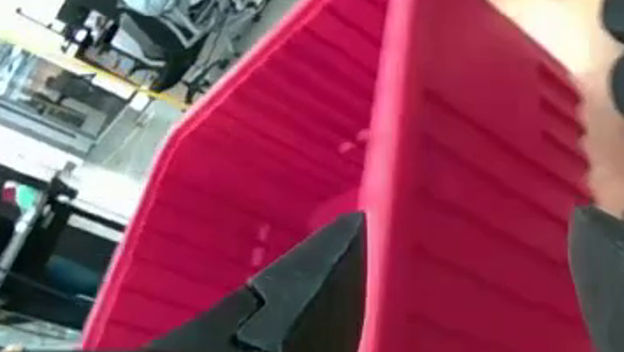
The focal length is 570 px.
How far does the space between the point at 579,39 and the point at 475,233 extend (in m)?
0.269

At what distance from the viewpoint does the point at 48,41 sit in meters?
5.626

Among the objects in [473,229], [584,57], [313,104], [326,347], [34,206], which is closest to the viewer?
[326,347]

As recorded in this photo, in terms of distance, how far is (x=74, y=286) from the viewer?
3195 mm

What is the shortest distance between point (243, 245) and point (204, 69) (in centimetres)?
462.8

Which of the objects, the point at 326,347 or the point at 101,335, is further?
the point at 101,335

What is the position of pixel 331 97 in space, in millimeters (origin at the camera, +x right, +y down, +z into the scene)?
(20, -76, 551)

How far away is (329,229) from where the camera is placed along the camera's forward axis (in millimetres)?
97

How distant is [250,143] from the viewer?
2.137 ft

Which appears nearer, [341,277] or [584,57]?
[341,277]

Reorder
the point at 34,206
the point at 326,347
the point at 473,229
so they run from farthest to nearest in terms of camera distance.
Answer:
1. the point at 34,206
2. the point at 473,229
3. the point at 326,347

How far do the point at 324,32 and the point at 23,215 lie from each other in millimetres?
2586

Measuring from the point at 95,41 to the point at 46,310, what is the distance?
3.152 meters

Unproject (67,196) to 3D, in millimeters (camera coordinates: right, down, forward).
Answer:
(-1063, 80, 2759)

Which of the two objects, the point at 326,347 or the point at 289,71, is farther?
the point at 289,71

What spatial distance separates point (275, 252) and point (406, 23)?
1.440ft

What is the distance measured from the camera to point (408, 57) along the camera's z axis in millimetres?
299

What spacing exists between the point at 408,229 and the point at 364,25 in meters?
0.241

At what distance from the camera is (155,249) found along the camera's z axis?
630mm

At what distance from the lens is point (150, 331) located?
0.602 m

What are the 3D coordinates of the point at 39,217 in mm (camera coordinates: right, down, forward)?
(-1181, 173, 2775)

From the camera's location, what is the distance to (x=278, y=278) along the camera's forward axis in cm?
7.9

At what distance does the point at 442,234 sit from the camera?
287 millimetres
